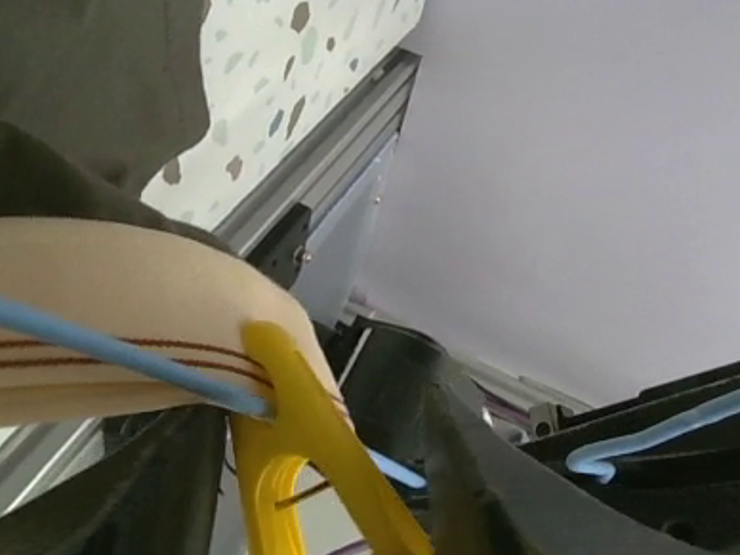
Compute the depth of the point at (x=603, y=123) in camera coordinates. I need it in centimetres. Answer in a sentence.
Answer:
Relative to the camera, the point at (x=603, y=123) sits at a depth of 58.7 centimetres.
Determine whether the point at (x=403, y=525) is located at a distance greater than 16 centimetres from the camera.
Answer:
No.
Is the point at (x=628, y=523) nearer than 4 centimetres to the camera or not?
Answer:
No.
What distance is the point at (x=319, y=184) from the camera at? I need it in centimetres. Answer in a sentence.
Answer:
Measured from the camera, the point at (x=319, y=184) is 50.8 centimetres away.
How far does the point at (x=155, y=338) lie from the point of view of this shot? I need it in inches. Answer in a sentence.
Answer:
From where the picture was taken, the point at (x=155, y=338) is about 4.9 inches away.
